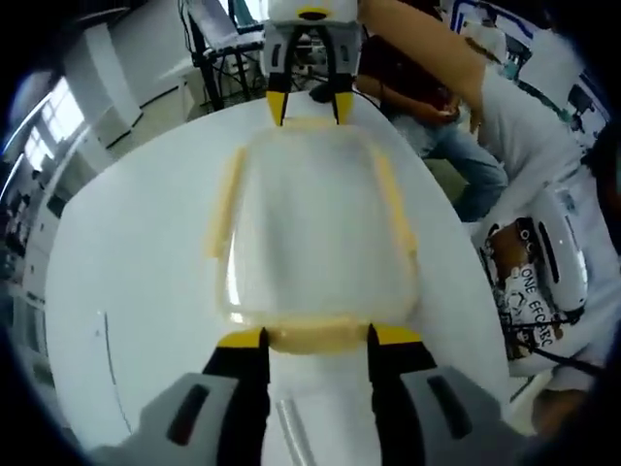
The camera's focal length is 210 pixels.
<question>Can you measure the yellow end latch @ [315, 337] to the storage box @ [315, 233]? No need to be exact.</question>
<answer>13 centimeters</answer>
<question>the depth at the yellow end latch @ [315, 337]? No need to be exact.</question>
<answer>11 centimeters</answer>
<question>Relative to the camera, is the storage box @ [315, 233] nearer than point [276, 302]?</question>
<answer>Nope</answer>
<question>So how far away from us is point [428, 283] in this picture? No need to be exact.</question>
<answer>20 centimeters</answer>
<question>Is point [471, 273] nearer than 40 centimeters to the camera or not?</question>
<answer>Yep</answer>
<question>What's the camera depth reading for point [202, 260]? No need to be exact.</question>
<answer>22 centimeters</answer>
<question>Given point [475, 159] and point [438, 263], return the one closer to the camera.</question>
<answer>Point [438, 263]</answer>
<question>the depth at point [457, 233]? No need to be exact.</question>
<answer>23 centimeters</answer>
